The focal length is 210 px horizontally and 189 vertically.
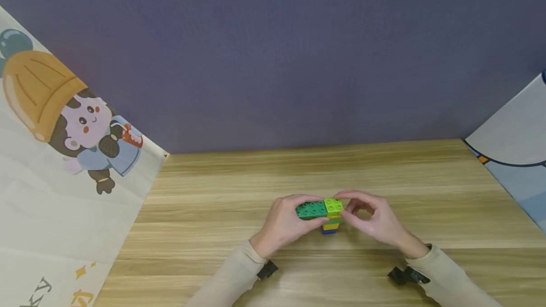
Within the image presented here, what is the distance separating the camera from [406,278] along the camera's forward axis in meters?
0.380

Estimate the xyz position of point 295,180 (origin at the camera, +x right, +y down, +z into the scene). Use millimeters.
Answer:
(68, 90, 633)

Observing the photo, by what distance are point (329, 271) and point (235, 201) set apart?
0.992ft

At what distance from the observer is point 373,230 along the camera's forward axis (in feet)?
1.197

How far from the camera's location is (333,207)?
41.1cm

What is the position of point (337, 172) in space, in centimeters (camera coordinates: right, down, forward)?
(19.4, 6.3, 63.2)

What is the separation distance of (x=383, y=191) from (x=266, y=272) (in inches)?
15.12

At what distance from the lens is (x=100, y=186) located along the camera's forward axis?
1.631ft

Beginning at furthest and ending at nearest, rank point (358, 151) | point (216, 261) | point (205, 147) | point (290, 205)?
point (205, 147)
point (358, 151)
point (216, 261)
point (290, 205)

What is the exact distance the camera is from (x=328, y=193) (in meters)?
0.589

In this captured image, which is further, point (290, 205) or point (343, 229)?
point (343, 229)

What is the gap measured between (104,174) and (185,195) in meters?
0.212

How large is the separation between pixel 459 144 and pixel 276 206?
0.645m

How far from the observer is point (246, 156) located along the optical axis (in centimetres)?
71.8

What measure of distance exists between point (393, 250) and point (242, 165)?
18.74 inches

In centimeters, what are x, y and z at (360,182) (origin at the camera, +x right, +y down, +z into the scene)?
(25.0, 9.2, 60.2)

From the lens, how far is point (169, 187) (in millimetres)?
663

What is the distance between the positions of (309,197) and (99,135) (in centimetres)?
52.5

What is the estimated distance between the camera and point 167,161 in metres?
0.753

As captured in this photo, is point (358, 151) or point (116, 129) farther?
point (358, 151)

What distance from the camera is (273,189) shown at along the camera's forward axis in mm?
619

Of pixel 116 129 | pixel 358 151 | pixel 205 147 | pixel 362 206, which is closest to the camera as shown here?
pixel 362 206

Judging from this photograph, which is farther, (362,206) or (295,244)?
(295,244)
